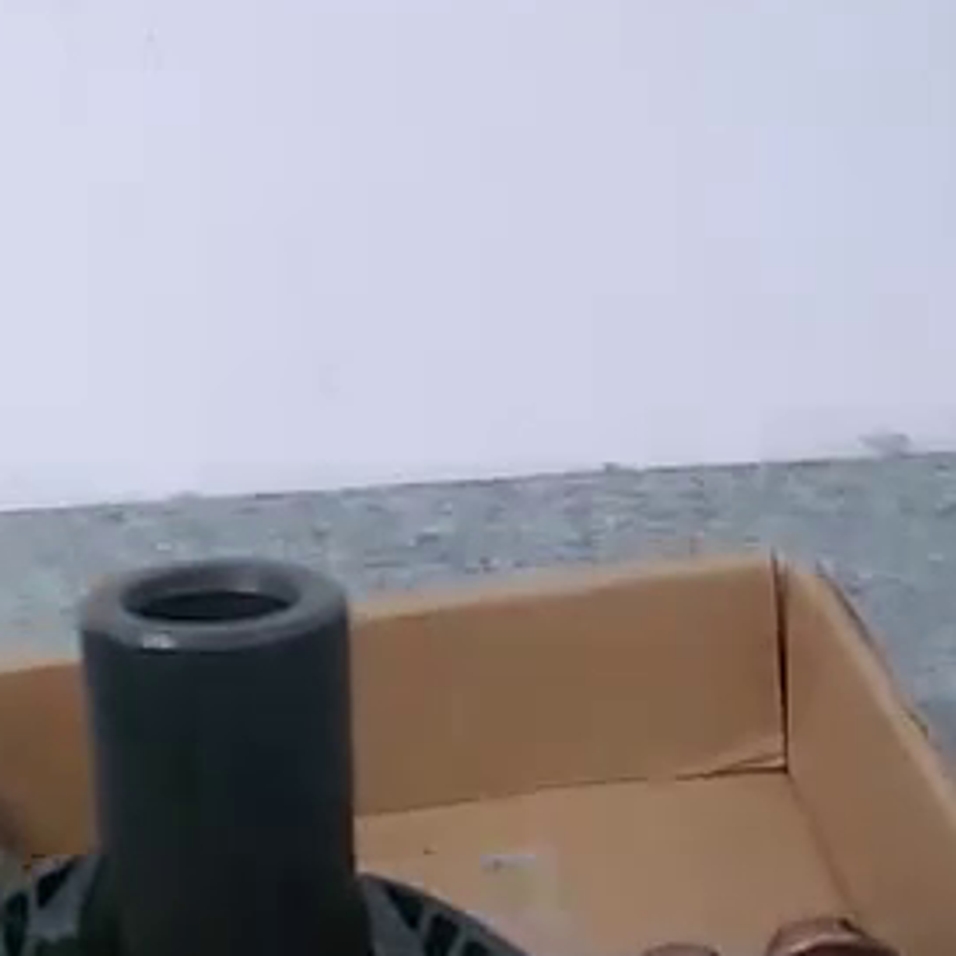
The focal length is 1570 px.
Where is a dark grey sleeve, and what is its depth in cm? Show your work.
Pixel: (211, 807)
Opposite edges: (95, 840), (350, 825)
Size in the image = √((350 − 95)² + (840 − 825)²) = 255 px
Actual size ≈ 1.8 cm
Distance = focal length × actual size ÷ size in the image = 1570 × 1.8 ÷ 255 = 11.1 cm
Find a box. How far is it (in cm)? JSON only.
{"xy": [593, 677], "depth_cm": 27.5}
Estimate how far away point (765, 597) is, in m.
0.27
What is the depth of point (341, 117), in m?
0.39
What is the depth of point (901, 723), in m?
0.22
